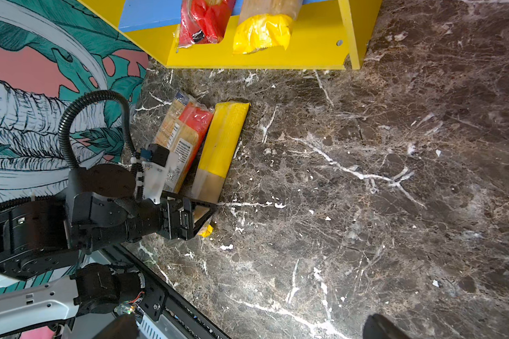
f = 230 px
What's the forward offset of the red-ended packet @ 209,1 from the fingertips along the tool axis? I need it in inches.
Still 12.6 inches.
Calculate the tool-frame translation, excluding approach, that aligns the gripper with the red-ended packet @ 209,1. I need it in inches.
Move 2.2 inches left and 6.6 inches up.
